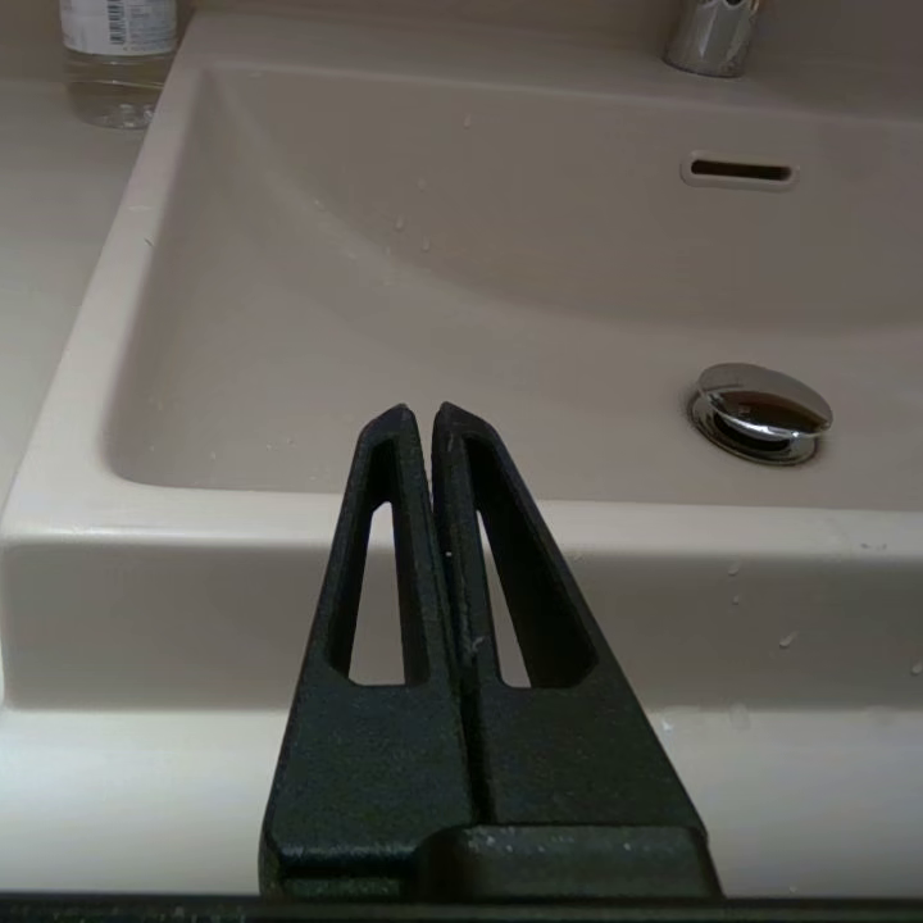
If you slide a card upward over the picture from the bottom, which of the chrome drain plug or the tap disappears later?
the tap
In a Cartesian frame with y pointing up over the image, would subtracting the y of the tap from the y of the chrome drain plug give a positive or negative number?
negative
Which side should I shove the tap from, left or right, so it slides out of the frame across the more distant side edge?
right
